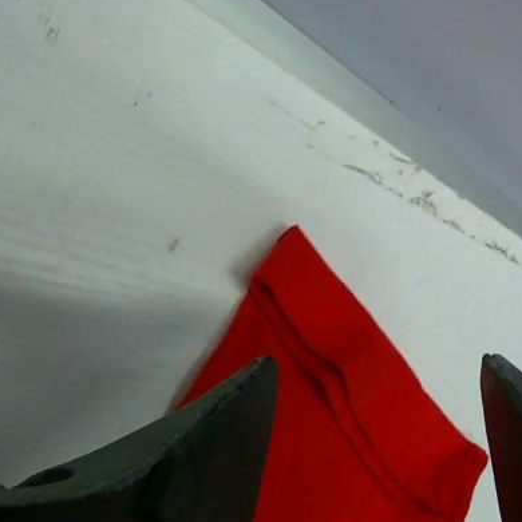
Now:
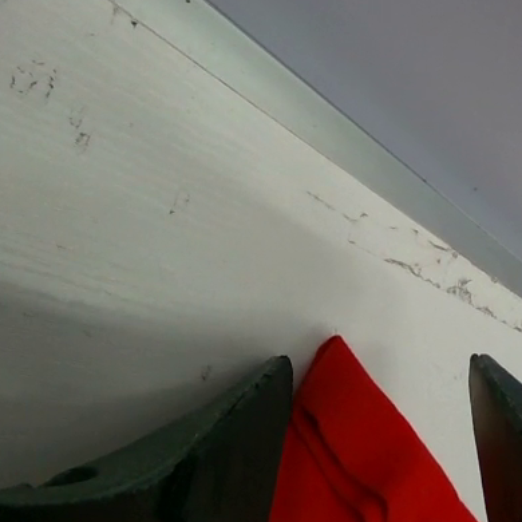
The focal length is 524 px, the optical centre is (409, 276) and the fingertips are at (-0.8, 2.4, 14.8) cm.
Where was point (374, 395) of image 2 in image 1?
[333, 282]
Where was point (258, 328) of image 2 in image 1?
[220, 211]
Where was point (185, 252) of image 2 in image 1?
[149, 139]
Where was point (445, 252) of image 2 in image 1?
[407, 164]
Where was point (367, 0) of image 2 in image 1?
out of view
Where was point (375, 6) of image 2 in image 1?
out of view
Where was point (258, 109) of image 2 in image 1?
[215, 20]
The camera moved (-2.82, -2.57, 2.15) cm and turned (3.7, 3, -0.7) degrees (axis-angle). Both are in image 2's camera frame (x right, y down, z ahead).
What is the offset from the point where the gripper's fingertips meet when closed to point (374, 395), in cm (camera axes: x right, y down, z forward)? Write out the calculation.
Same point in image 1: (333, 282)
Lens distortion: small
With the camera's turn undone = (333, 282) rotated by (-3.7, -3, 0.7) degrees = (304, 315)
Shift in y = 315 - 395 = -80 px
Pixels from centre = 315 - 276 = 39 px
Depth = (focal length * move down - pixels from centre * move ahead) / shift = (524 * (-2.57) - 39 * 2.15) / (-80) = (-1346.68 - 83.85) / (-80) = -1430.53 / (-80) = 17.9 cm
Right of the camera = (x - centre x) * depth / focal length = (374 - 409) * 17.9 / 524 = -1.2 cm
Down from the camera = (y - centre y) * depth / focal length = (395 - 276) * 17.9 / 524 = 4.1 cm
Offset = (right, down, depth) - fingertips = (-1.2, 4.1, 17.9) - (-0.8, 2.4, 14.8) = (-0.4, 1.7, 3.1) cm
Is that point where the fingertips would close? no
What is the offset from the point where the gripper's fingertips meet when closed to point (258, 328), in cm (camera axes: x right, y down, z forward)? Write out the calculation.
Same point in image 1: (220, 211)
Lens distortion: small
With the camera's turn undone = (220, 211) rotated by (-3.7, -3, 0.7) degrees = (190, 242)
Shift in y = 242 - 328 = -86 px
Pixels from centre = 242 - 276 = -34 px
Depth = (focal length * move down - pixels from centre * move ahead) / shift = (524 * (-2.57) - (-34) * 2.15) / (-86) = (-1346.68 - (-73.1)) / (-86) = -1273.58 / (-86) = 14.8 cm
Right of the camera = (x - centre x) * depth / focal length = (258 - 409) * 14.8 / 524 = -4.3 cm
Down from the camera = (y - centre y) * depth / focal length = (328 - 276) * 14.8 / 524 = 1.5 cm
Offset = (right, down, depth) - fingertips = (-4.3, 1.5, 14.8) - (-0.8, 2.4, 14.8) = (-3.5, -0.9, 0.0) cm
Is that point where the fingertips would close? maybe
